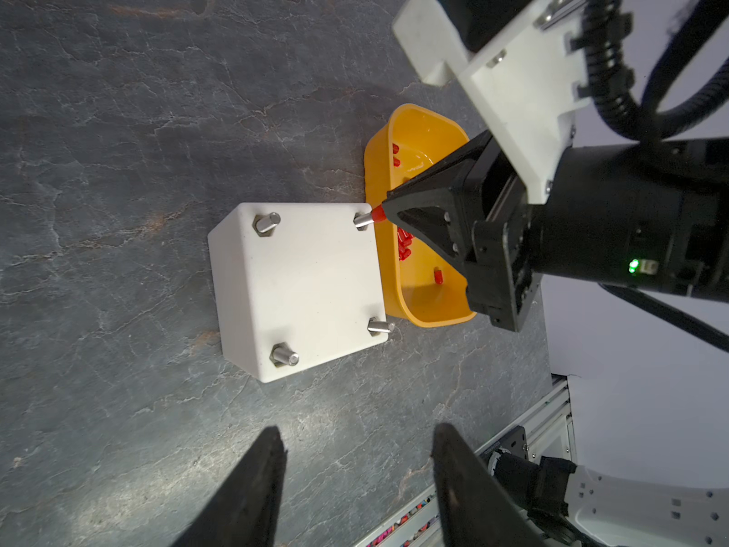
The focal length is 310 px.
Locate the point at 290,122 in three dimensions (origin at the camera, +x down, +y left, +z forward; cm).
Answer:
(-15.5, 8.1, 33.1)

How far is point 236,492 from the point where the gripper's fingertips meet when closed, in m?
0.038

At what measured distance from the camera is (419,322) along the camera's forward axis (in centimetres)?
34.3

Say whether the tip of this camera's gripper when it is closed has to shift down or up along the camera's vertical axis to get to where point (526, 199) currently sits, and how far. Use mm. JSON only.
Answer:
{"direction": "up", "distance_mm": 76}

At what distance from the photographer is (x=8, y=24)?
0.203m

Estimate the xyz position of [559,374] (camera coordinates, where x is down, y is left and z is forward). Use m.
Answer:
(0.210, -0.434, 0.709)

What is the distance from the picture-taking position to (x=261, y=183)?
30.7cm

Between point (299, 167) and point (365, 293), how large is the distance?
0.170 meters

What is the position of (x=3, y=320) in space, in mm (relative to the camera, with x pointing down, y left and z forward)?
(29, 239, 194)

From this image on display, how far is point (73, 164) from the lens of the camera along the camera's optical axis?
220 mm

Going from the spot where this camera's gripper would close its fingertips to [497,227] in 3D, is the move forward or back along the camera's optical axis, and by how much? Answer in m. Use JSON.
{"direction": "forward", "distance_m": 0.024}

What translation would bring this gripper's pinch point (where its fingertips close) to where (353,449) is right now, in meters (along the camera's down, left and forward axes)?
(0.139, 0.009, 0.259)

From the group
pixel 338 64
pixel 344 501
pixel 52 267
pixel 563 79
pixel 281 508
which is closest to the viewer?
pixel 563 79

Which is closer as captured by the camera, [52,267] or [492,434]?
[52,267]

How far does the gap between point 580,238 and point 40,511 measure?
13.70 inches

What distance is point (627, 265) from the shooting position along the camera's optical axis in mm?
107

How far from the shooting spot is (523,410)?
1.945ft

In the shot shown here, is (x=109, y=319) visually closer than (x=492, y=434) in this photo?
Yes

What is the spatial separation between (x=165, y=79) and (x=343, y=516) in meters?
0.444

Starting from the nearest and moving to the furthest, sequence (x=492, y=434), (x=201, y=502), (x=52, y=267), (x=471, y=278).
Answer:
(x=471, y=278) < (x=52, y=267) < (x=201, y=502) < (x=492, y=434)

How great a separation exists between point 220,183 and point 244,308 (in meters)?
0.144

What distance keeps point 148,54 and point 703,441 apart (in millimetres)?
949

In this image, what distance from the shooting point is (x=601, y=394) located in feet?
2.185

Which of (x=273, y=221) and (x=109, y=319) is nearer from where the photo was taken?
(x=273, y=221)

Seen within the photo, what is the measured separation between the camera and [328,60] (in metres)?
0.368

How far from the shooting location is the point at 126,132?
0.241m

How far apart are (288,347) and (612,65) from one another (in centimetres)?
19.5
